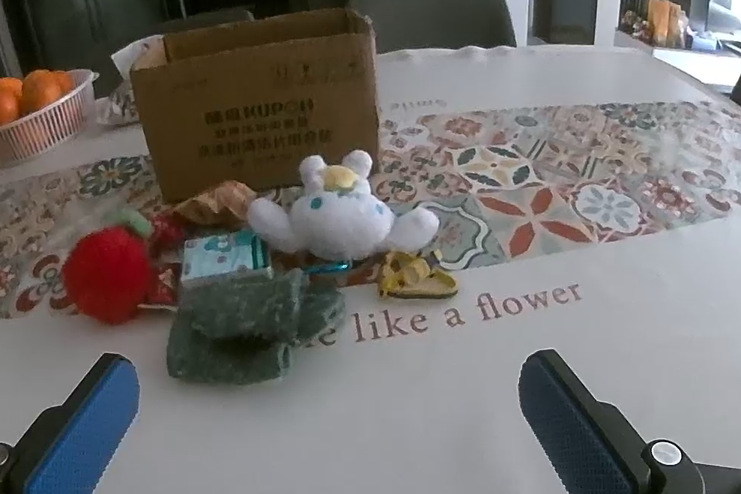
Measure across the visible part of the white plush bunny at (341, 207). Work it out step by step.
Physical size ~ 7.7 cm
Opposite edges: (337, 166), (348, 260)
Apparent size = sqrt((348 - 337)**2 + (260 - 166)**2) = 95 px
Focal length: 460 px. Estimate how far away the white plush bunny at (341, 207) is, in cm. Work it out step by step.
Distance = focal length * physical size / apparent size = 460 * 7.7 / 95 = 37.3 cm
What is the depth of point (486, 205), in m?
0.42
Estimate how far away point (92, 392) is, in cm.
8.7
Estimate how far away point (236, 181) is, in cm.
46.4
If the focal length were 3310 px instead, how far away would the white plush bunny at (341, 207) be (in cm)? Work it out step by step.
Distance = focal length * physical size / apparent size = 3310 * 7.7 / 95 = 268.3 cm
